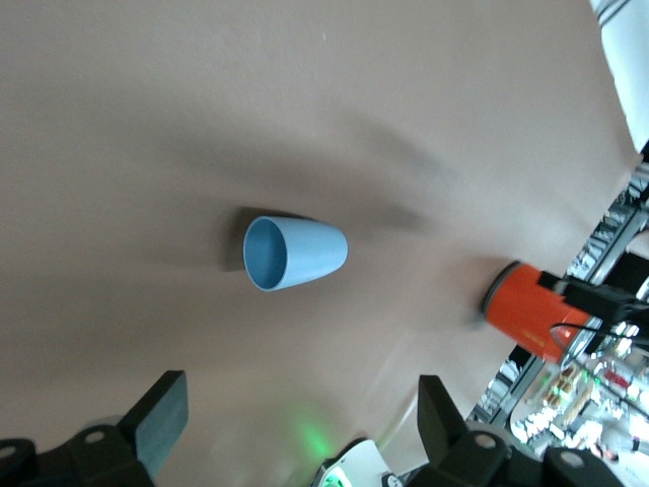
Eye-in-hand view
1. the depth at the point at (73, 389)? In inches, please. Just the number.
15.2
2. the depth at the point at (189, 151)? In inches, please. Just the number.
13.7
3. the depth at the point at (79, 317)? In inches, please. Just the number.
14.0
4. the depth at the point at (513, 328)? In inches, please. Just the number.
35.0
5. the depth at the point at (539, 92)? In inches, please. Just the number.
25.8
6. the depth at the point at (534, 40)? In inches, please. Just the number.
22.8
